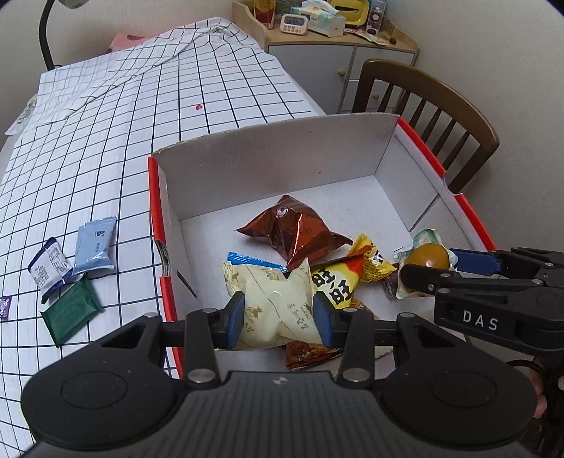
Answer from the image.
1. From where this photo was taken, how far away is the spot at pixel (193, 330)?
8.3 cm
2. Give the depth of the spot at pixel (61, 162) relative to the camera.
35.1 cm
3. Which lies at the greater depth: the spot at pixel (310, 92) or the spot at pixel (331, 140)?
The spot at pixel (310, 92)
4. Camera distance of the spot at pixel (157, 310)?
25.0 cm
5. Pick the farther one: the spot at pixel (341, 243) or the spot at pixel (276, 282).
The spot at pixel (341, 243)
